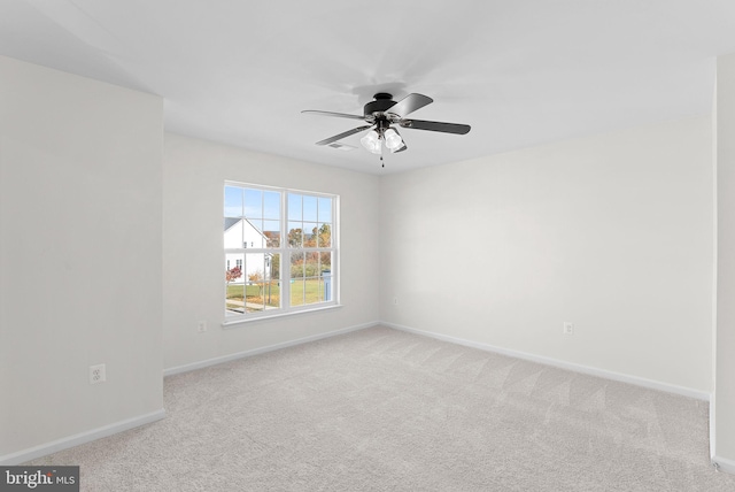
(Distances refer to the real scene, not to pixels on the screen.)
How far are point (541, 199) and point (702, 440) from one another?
252 centimetres

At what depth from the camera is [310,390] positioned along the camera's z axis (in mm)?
3369

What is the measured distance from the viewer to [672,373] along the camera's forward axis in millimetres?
3342

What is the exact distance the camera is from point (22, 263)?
7.52 feet

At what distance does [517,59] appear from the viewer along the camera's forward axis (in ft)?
7.23

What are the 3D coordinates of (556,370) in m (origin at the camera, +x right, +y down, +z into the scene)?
(2.01, 1.33, 3.92)

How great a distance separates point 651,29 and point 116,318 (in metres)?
3.75

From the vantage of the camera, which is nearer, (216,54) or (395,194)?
(216,54)

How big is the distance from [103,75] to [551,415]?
13.4ft

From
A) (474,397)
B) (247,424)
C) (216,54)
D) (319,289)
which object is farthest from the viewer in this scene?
(319,289)

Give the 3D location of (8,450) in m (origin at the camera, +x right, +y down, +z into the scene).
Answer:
(-2.18, 1.24, 2.24)

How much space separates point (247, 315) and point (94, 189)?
2.32 metres

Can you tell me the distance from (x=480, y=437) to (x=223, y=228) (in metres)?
3.29

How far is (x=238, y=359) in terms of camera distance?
4250 millimetres

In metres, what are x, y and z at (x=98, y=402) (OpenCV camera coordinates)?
(-1.88, 1.10, 2.57)

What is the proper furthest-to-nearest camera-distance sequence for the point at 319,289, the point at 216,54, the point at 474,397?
the point at 319,289, the point at 474,397, the point at 216,54

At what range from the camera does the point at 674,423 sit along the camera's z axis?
9.02ft

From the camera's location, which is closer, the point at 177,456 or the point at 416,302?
the point at 177,456

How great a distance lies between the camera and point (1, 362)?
2217mm

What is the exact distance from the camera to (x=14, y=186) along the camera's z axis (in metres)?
2.26

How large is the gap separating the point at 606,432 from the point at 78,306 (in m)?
3.79

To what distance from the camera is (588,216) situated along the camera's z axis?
383 centimetres

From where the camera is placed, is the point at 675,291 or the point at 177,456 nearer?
the point at 177,456
